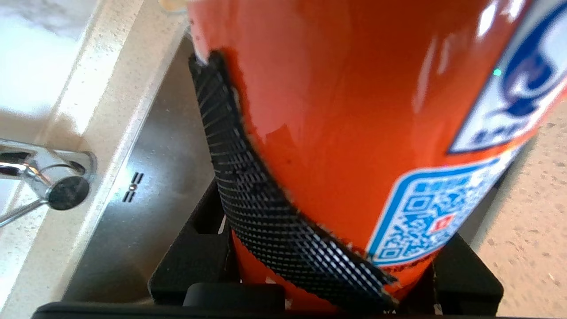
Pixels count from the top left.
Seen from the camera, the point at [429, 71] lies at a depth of 42 mm.
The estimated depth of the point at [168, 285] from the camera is 75 mm.
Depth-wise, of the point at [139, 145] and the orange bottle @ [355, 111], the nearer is the orange bottle @ [355, 111].
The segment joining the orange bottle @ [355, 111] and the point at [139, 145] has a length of 416 mm.
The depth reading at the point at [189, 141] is 465 mm.
